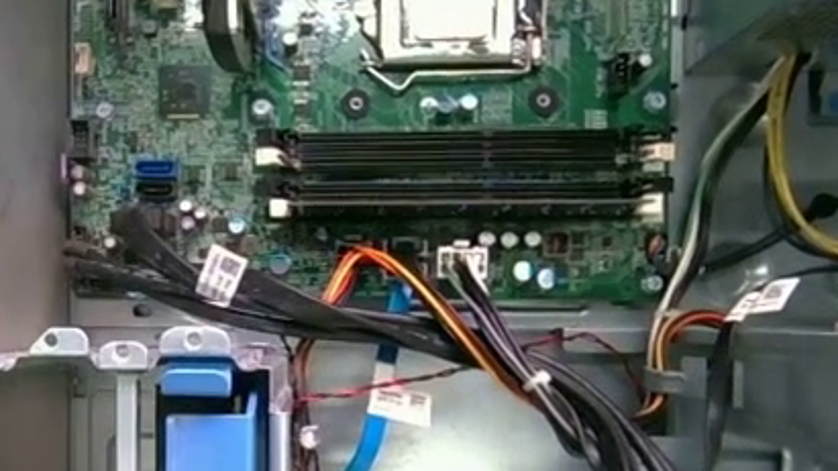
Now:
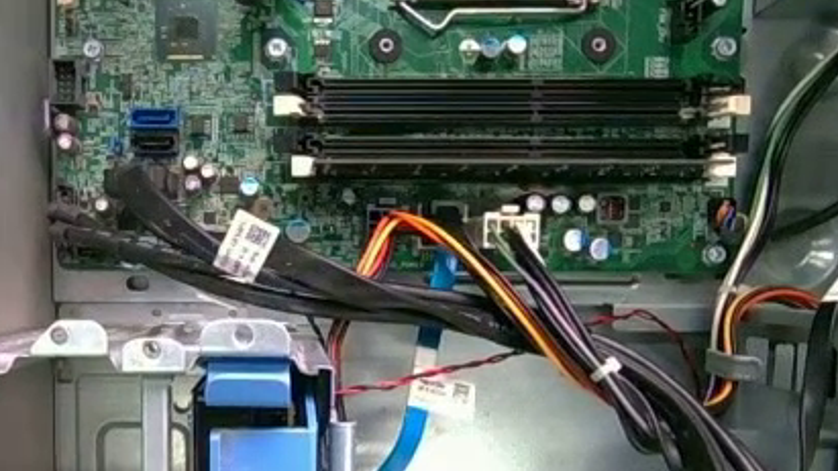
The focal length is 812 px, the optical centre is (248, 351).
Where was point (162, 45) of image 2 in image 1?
[163, 106]
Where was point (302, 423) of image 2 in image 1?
[243, 410]
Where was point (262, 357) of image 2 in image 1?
[208, 357]
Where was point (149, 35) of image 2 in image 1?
[153, 98]
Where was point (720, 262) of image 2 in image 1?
[658, 289]
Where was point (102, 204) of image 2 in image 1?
[110, 242]
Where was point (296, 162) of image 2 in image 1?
[274, 204]
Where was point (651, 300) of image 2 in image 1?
[599, 325]
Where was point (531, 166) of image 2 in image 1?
[479, 206]
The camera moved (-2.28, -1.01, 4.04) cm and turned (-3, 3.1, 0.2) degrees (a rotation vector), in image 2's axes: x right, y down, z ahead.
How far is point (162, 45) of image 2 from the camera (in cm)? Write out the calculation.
Same point in image 1: (163, 106)
Lens distortion: small
Without the rotation = (163, 106) rotated by (3, -3.1, -0.2) degrees = (115, 57)
Parallax in x = 115 - 162 = -47 px
Pixels from centre = 115 - 248 = -133 px
Depth = (focal length * move right - pixels from centre * move ahead) / parallax = (812 * (-2.28) - (-133) * 4.04) / (-47) = (-1851.36 - (-537.32)) / (-47) = -1314.04 / (-47) = 28.0 cm
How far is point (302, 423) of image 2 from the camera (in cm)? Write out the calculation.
Same point in image 1: (243, 410)
Lens distortion: small
Without the rotation = (243, 410) rotated by (3, -3.1, -0.2) degrees = (199, 368)
Parallax in x = 199 - 302 = -103 px
Pixels from centre = 199 - 248 = -49 px
Depth = (focal length * move right - pixels from centre * move ahead) / parallax = (812 * (-2.28) - (-49) * 4.04) / (-103) = (-1851.36 - (-197.96)) / (-103) = -1653.4 / (-103) = 16.1 cm
